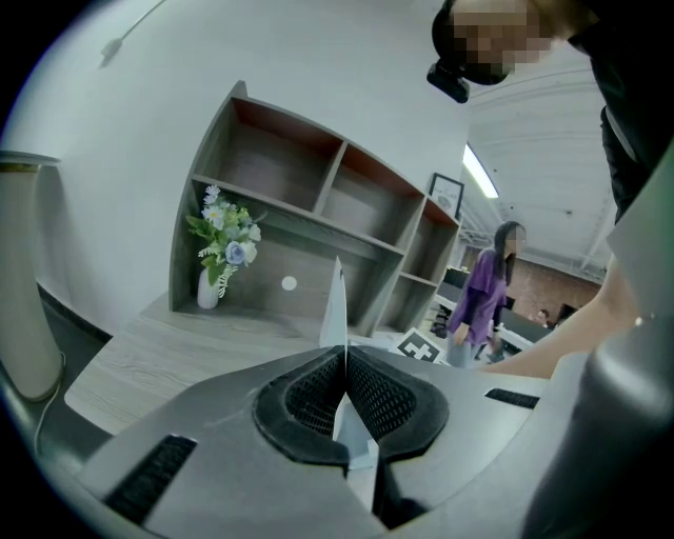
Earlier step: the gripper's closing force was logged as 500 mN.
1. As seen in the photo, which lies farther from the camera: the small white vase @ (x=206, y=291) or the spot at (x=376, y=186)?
The spot at (x=376, y=186)
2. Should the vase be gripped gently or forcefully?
Gently
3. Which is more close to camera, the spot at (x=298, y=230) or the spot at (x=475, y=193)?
The spot at (x=298, y=230)
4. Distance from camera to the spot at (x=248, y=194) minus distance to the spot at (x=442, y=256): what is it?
About -32.8 centimeters
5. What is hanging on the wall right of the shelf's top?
A framed picture
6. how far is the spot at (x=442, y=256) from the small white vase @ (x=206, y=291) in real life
About 86.8 centimeters
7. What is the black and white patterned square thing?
A printed marker
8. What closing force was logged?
The logged closing force was 500 mN.
